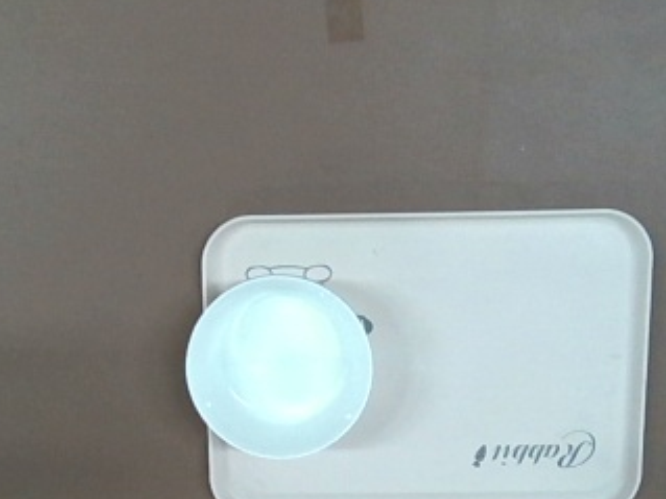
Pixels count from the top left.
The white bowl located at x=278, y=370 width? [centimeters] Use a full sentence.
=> Measured across, the white bowl located at x=278, y=370 comes to 11.9 cm.
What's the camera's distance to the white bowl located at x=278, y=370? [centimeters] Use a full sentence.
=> The white bowl located at x=278, y=370 sits 55.5 cm from the camera.
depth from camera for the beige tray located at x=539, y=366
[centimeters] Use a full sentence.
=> From the lens, the beige tray located at x=539, y=366 is about 56.4 cm away.
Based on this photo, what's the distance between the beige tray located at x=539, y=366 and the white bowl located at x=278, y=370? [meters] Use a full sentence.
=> The Euclidean distance from the beige tray located at x=539, y=366 to the white bowl located at x=278, y=370 measures 0.182 m.
